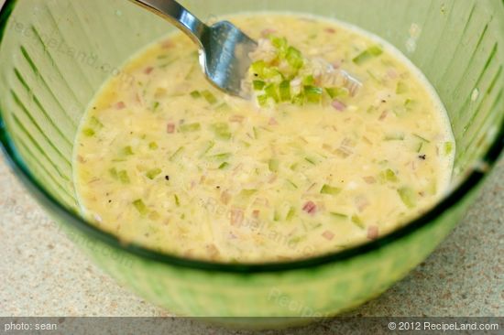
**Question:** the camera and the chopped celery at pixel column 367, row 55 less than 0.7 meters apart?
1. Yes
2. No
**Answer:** 1

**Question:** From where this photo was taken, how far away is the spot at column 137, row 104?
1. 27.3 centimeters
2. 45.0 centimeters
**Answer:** 2

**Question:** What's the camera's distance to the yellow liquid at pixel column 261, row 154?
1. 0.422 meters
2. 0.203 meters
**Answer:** 1

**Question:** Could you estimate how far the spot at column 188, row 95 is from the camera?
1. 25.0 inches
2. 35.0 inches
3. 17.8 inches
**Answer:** 3

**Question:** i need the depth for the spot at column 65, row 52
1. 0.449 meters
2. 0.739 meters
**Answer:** 1

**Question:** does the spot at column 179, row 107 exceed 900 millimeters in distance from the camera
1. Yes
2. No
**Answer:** 2

